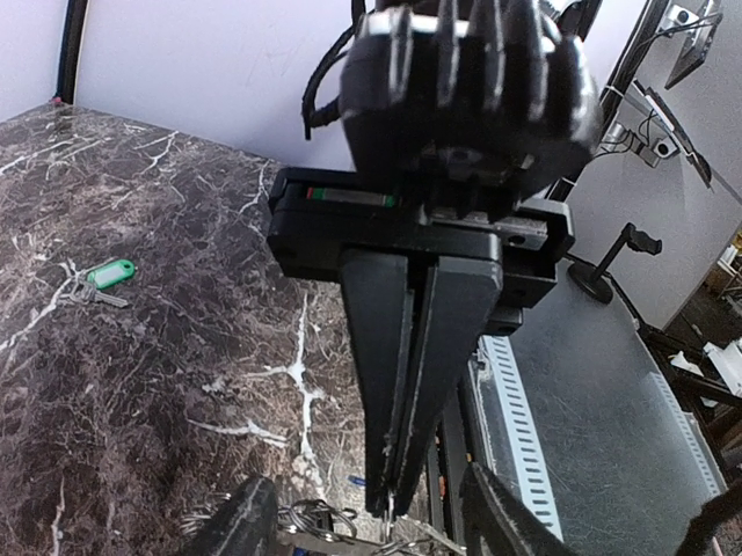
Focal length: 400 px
to reach the green key do the jaws go right? -> no
How far forward must the end effector still travel before its fingertips draw level with the green key? -> approx. 218mm
